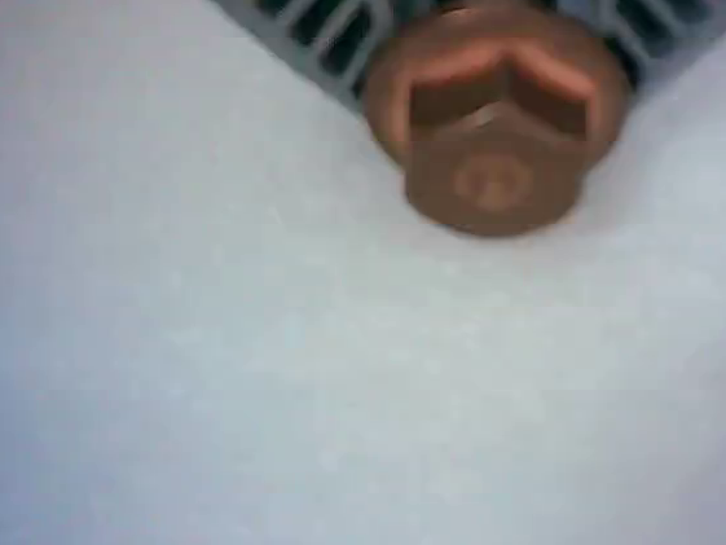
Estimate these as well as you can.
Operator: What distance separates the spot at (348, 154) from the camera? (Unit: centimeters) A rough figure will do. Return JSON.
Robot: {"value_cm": 12}
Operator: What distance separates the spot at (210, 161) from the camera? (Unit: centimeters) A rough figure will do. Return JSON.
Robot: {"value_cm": 12}
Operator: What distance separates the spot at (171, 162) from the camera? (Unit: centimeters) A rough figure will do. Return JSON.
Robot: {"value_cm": 12}
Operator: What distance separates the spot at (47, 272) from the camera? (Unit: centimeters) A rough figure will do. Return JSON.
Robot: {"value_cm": 13}
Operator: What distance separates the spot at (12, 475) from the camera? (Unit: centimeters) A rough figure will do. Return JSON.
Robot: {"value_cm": 15}
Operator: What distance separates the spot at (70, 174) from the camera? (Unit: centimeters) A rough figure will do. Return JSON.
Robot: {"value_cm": 12}
